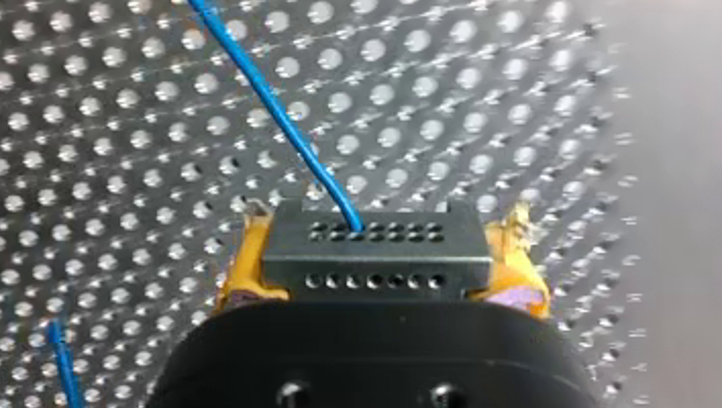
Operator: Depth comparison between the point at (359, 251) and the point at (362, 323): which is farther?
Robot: point at (359, 251)
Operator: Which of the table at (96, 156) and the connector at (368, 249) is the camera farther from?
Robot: table
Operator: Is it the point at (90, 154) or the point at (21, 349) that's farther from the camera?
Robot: point at (21, 349)
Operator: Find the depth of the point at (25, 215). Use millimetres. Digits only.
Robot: 327
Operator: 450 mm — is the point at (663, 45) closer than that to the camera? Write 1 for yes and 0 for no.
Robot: 1
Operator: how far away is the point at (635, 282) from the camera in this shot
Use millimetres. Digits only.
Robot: 295
